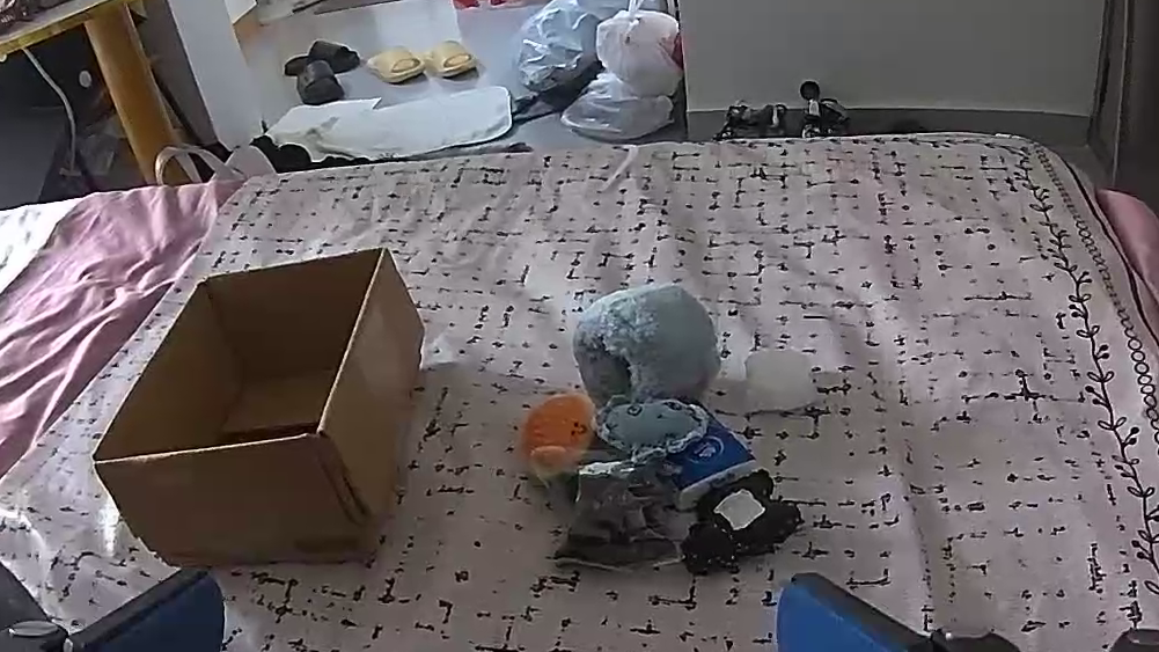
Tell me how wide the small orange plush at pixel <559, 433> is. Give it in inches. Approximately 1.7 inches.
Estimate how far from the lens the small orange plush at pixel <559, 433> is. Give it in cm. 49.0 centimetres from the camera.
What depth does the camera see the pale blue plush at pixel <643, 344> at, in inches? Around 19.3 inches.
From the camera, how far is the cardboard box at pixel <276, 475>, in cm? Somewhere near 43.4 centimetres.
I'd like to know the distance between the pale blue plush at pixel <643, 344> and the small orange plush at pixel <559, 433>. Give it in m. Close to 0.070 metres.
